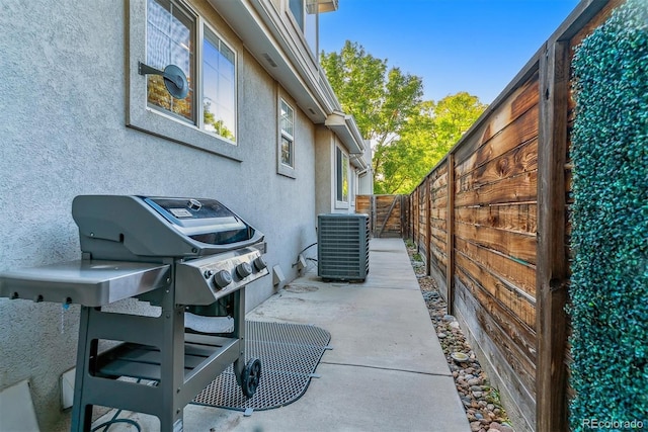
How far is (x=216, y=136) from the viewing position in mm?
3178

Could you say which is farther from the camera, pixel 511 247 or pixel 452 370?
pixel 452 370

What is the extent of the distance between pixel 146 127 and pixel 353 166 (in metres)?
13.1

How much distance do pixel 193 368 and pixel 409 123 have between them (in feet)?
80.5

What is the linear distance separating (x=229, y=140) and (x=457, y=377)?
10.1 feet

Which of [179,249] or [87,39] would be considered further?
[87,39]

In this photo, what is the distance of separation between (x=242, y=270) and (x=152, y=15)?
2166 millimetres

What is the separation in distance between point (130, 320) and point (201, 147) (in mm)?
1821

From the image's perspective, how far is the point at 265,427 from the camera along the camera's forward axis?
6.02 ft

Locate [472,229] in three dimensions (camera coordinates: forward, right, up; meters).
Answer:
(2.89, 1.35, -0.12)

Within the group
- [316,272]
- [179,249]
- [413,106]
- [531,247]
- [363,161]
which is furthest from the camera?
[413,106]

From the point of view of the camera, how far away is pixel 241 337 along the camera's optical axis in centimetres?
200

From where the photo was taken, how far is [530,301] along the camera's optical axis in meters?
1.63

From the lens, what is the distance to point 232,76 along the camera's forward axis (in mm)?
3539

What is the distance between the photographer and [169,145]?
8.21ft

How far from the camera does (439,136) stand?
24.1m

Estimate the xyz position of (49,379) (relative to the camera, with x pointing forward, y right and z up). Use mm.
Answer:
(1621, -1401, -836)

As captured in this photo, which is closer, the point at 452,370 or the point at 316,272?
the point at 452,370

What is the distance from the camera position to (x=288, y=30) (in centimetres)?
428

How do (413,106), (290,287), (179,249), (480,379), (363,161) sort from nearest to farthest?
(179,249) < (480,379) < (290,287) < (363,161) < (413,106)

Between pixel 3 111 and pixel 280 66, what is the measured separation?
342 cm

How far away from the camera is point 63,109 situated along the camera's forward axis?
5.57 feet

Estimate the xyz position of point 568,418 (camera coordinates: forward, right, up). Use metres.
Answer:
(1.29, 0.99, -0.82)
